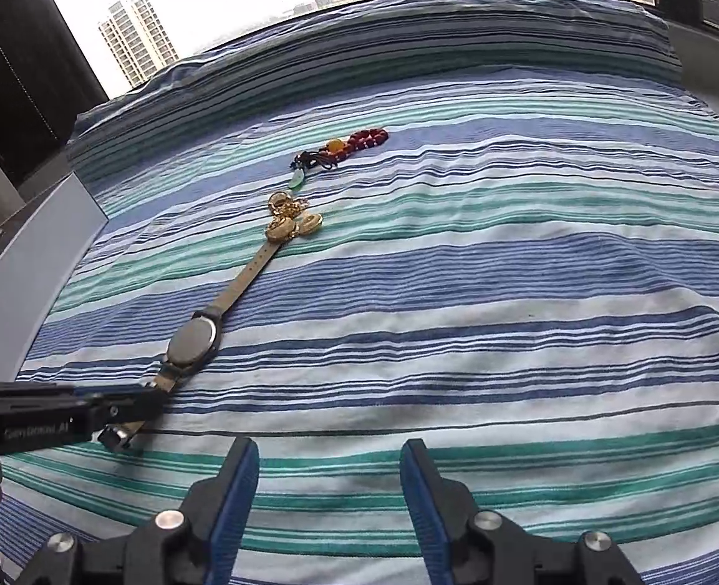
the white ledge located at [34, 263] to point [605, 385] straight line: 0.539 metres
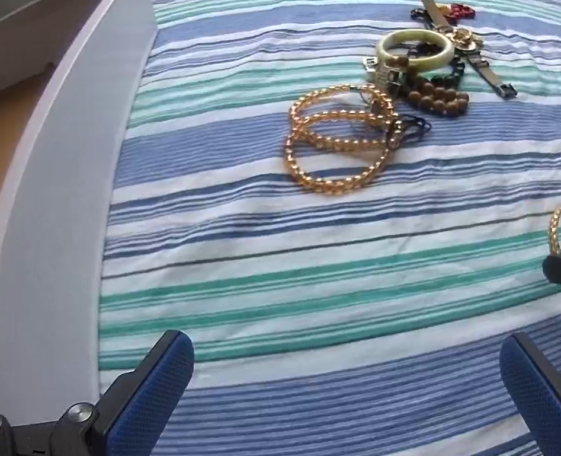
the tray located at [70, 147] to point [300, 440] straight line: 0.216 metres
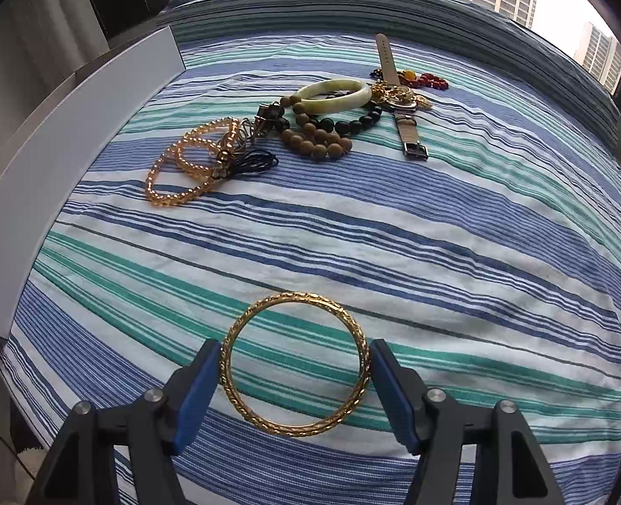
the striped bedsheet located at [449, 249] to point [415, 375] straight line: 0.095 metres
